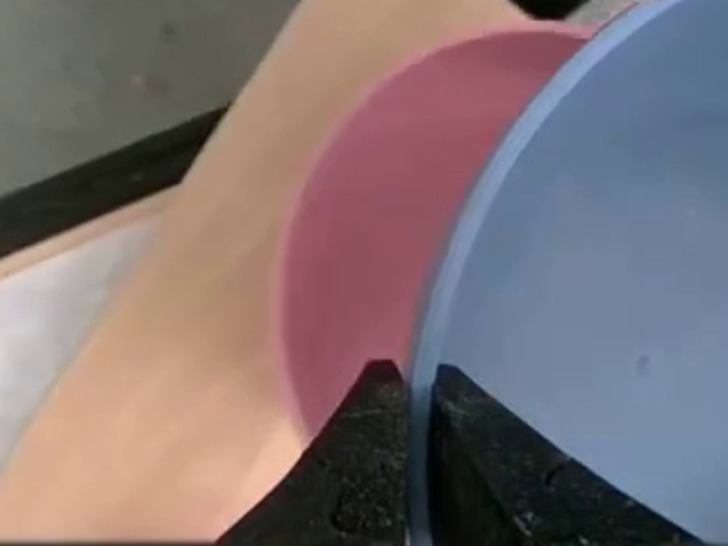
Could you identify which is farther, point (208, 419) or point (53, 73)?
point (53, 73)

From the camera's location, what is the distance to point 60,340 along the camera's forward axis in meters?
0.275

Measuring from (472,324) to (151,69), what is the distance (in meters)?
0.979

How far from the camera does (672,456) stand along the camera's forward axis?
0.150m

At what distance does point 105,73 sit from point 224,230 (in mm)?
852

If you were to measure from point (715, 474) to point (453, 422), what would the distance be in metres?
0.095

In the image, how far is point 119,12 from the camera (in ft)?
3.274

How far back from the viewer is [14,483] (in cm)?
22.9

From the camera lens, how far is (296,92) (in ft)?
0.814

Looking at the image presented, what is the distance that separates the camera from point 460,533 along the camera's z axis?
77mm

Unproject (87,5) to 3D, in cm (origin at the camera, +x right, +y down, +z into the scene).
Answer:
(-37.8, -36.6, 98.7)

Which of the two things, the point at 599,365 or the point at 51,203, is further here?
the point at 51,203

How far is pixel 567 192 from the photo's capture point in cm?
13.5

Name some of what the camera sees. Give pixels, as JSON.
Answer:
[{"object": "light pink bowl", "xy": [360, 246]}]

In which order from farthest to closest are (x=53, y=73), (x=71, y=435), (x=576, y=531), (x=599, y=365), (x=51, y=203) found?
(x=53, y=73) → (x=51, y=203) → (x=71, y=435) → (x=599, y=365) → (x=576, y=531)

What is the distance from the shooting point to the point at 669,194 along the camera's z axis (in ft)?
0.470

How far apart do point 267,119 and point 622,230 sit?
0.458ft

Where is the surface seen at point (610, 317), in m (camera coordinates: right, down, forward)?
(0.048, 0.009, 0.145)
